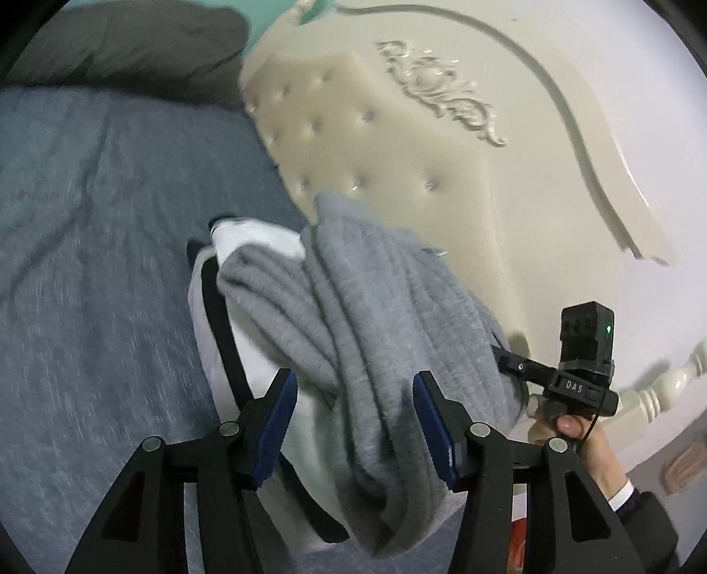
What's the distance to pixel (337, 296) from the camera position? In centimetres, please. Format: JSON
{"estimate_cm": 12.9}
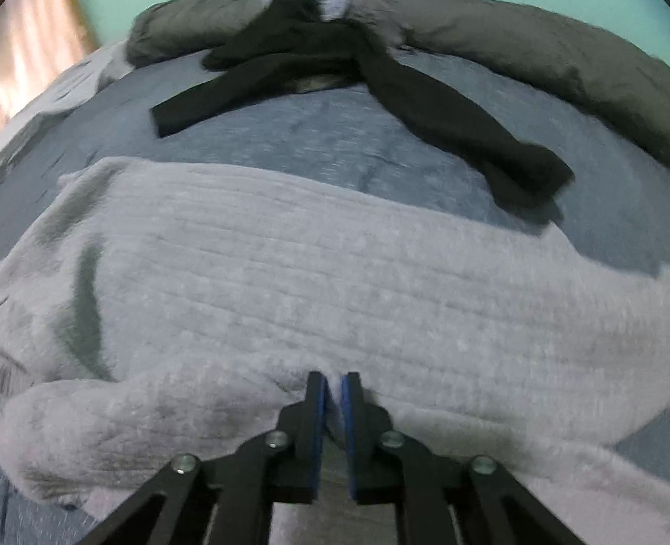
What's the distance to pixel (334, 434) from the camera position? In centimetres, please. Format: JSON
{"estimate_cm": 11.4}
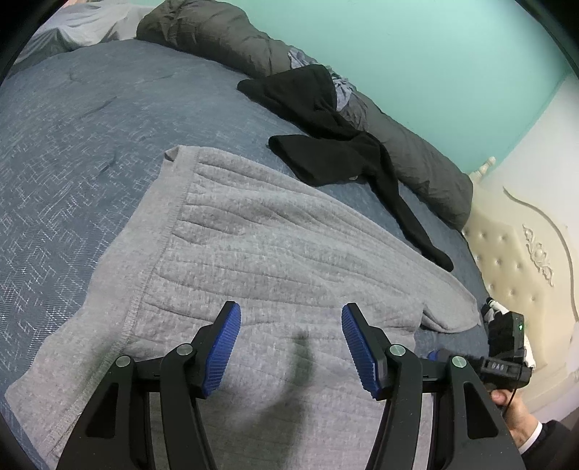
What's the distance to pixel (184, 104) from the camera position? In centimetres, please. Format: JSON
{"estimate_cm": 30.4}
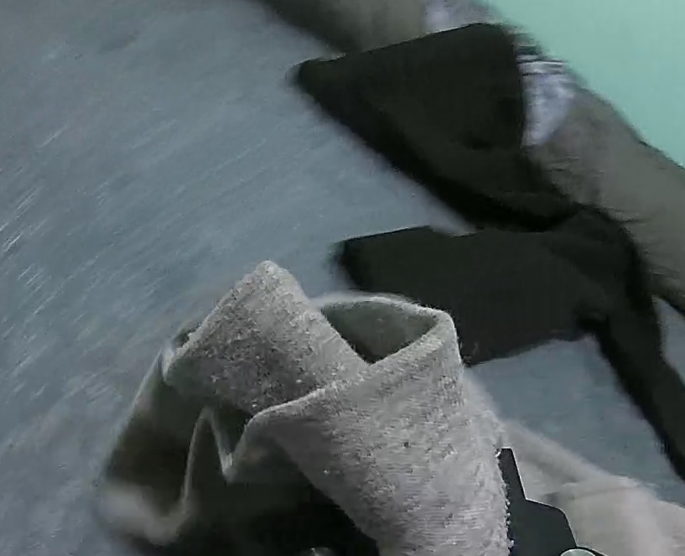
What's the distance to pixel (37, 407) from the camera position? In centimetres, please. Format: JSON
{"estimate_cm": 18.4}
